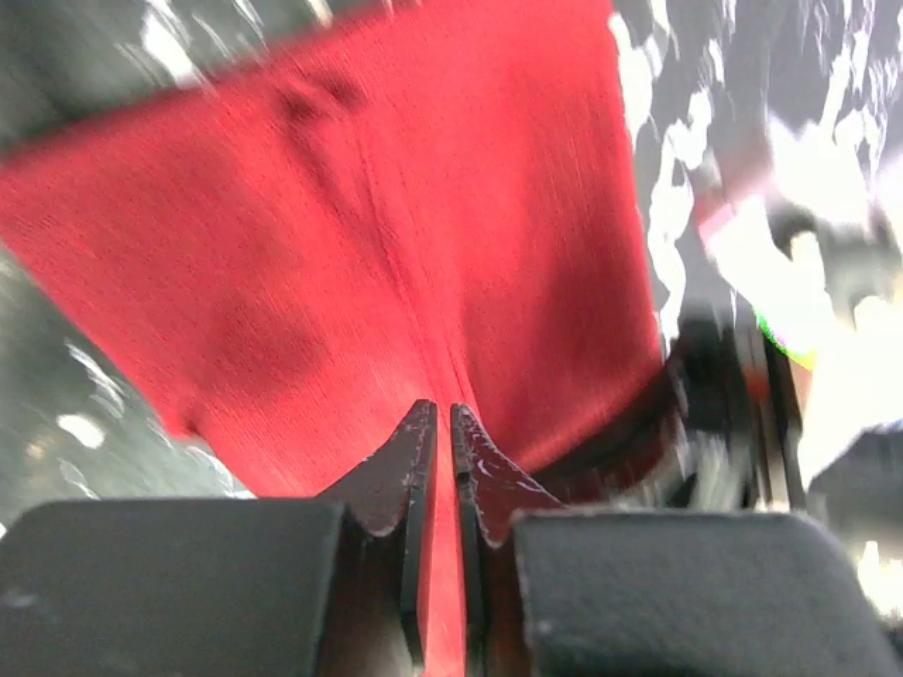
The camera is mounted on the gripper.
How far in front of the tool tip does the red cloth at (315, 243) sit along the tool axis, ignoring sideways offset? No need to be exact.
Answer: Roughly 42 millimeters.
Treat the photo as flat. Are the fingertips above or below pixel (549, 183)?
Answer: Below.
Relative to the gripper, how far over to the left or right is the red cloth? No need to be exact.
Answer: Left 38 millimeters.
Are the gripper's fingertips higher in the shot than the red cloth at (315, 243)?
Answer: No.
